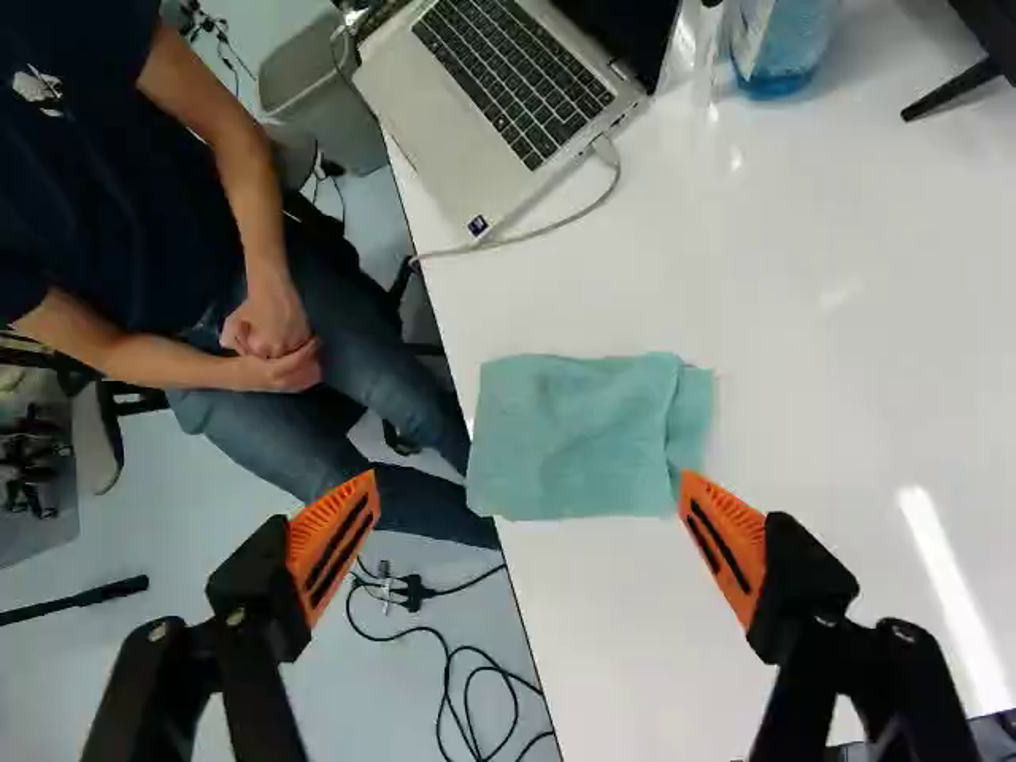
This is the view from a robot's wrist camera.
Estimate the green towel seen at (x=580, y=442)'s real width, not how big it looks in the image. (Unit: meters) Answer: 0.131 meters
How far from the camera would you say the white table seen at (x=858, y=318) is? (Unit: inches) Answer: 11.3 inches
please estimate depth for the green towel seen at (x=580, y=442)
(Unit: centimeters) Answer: 29.6 centimeters
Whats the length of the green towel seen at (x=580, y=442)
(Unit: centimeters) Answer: 19.6 centimeters
